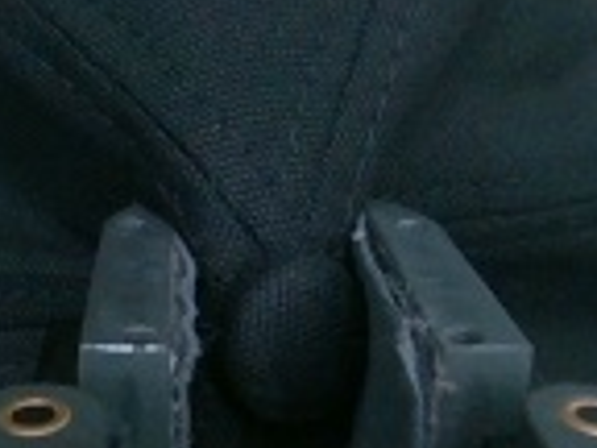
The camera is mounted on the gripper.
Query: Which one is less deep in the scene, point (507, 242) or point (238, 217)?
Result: Point (238, 217).
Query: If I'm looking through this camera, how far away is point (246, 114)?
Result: 10.3 centimeters.
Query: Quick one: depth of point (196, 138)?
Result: 9.9 centimeters.
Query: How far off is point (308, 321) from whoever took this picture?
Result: 9.6 centimeters.
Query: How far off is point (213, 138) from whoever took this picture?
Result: 10.0 centimeters.
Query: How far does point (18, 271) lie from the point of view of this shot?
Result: 11.2 centimeters.
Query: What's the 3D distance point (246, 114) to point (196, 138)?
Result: 0.7 centimeters.
